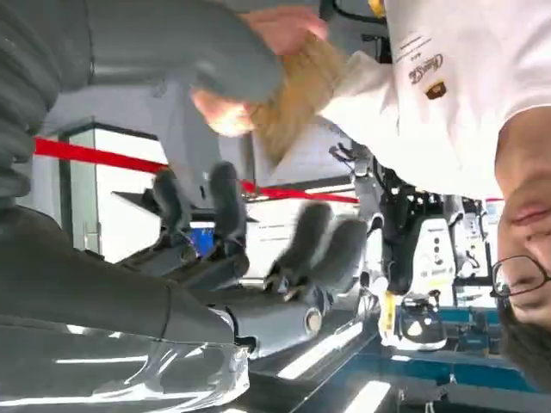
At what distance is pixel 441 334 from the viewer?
1785 mm

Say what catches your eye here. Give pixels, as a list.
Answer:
- tan card (302, 95)

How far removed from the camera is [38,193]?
3640mm

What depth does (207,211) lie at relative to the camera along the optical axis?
1.323m

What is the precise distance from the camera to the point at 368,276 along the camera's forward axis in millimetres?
1751
